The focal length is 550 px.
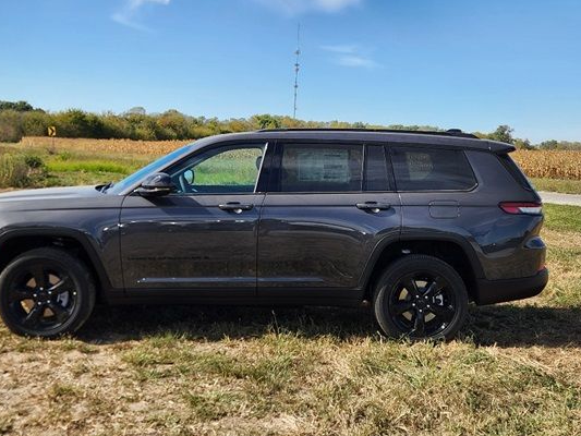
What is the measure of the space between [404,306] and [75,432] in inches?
103

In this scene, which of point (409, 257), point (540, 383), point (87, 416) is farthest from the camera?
point (409, 257)

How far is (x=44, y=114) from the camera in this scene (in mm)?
71594

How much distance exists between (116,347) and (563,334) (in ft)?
12.7

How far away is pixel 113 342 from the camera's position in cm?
434

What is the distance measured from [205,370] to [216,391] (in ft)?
1.15

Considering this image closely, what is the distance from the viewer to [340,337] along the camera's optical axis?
4647mm

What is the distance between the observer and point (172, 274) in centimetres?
432

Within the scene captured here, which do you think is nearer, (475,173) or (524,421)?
(524,421)

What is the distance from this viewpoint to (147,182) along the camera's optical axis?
14.0 feet

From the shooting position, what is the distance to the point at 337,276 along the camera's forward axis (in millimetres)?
4405

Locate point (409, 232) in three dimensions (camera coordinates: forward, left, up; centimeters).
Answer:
(438, -94, -12)

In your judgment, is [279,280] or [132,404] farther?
[279,280]

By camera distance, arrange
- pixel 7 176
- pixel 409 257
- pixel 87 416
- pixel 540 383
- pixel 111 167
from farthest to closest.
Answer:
pixel 111 167
pixel 7 176
pixel 409 257
pixel 540 383
pixel 87 416

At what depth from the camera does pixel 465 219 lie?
4.42 meters

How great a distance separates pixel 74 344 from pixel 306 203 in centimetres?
212

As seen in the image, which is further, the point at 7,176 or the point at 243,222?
the point at 7,176

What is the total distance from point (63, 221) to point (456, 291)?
10.4 ft

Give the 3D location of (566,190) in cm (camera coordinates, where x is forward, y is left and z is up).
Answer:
(2357, -1166, 118)

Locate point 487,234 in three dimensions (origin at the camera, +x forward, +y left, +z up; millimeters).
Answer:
(4412, -1567, -133)

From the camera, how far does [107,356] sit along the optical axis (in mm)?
4034

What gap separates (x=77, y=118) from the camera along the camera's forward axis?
72507mm

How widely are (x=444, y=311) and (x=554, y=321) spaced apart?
5.27 feet
